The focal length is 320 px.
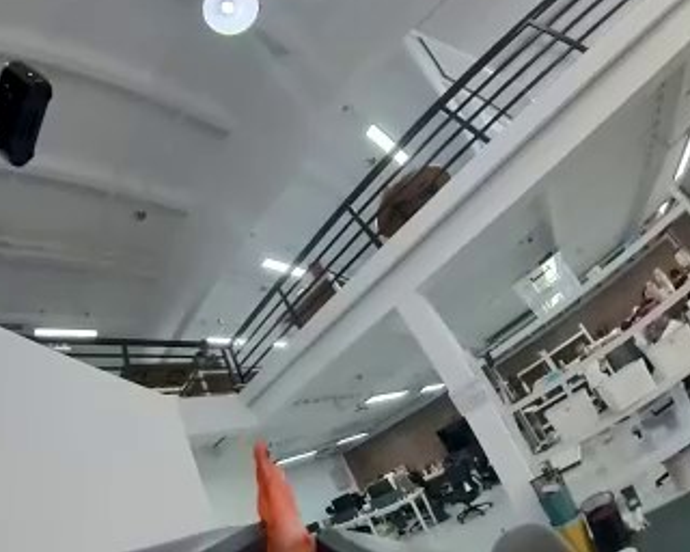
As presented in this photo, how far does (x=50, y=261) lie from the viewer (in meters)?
4.00

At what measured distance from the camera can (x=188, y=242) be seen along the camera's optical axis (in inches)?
203.16

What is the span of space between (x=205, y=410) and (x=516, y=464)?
3127mm

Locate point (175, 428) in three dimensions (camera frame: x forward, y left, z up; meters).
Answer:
(1.417, 0.884, -0.757)

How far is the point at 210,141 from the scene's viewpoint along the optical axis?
14.048 ft

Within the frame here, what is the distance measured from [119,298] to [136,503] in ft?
17.63

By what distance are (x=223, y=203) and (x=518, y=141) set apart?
159.78 inches

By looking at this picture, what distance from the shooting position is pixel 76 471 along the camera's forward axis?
2.785 ft

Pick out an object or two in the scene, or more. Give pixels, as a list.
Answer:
- orange shrimp [285,531]

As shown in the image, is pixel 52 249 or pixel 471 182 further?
pixel 52 249

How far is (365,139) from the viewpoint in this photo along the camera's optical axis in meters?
5.49

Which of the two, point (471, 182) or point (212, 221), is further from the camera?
point (212, 221)

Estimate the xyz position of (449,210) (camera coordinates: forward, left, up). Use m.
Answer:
(2.603, -0.806, 0.525)

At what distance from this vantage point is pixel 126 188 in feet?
13.37

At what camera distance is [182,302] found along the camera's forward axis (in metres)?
5.86

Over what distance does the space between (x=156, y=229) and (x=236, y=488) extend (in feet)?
13.90

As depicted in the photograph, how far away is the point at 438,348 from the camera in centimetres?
249.4

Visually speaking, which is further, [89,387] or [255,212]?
[255,212]
